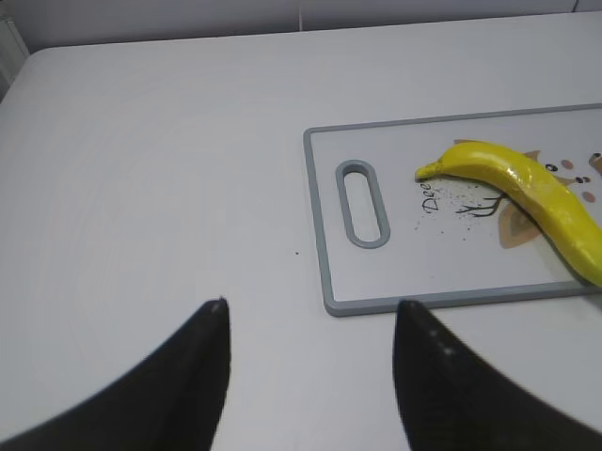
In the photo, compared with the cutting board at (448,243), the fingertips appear lower.
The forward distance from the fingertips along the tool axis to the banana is 0.273 m.
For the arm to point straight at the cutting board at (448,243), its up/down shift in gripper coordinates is 0.099 m down.
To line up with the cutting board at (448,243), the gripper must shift right.
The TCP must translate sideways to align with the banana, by 0.213 m right.
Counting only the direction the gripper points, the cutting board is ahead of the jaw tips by 0.278 m.
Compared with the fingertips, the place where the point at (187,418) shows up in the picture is lower.
